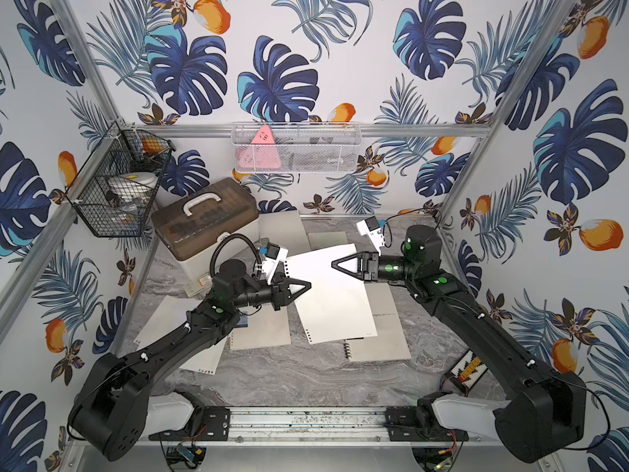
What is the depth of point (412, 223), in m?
1.220
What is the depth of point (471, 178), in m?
1.078
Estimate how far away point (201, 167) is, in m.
1.097
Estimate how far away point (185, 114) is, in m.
0.927
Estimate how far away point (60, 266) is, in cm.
71.9
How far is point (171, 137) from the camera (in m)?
0.964
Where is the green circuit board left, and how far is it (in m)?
(184, 452), 0.727 m
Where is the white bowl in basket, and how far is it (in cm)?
(137, 188), 81.7 cm
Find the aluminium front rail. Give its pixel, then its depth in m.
(249, 427), 0.767 m
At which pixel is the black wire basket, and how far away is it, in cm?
(113, 194), 84.3 cm
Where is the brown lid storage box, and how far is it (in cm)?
(189, 225), 98.4 cm
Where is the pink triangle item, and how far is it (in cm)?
(262, 148), 93.4 cm
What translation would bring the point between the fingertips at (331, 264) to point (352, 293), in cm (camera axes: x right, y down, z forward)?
4.7, 6.8, -0.6
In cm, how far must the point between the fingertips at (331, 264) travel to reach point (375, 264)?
10.7
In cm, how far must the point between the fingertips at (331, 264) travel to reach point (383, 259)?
11.6
